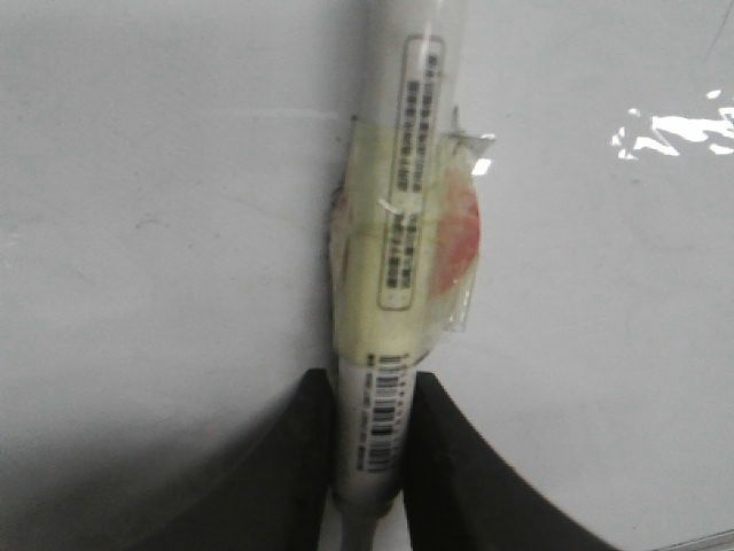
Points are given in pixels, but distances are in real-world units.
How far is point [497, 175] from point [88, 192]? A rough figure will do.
My estimate is 8 centimetres.
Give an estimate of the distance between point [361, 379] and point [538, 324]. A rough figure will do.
Roughly 5 centimetres in a straight line.
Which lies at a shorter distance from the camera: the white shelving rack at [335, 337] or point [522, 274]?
I don't see the white shelving rack anywhere in the frame.
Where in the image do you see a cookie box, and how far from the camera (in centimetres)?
This photo doesn't show any cookie box.
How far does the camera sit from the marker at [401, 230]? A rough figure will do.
I'd estimate 9 centimetres.
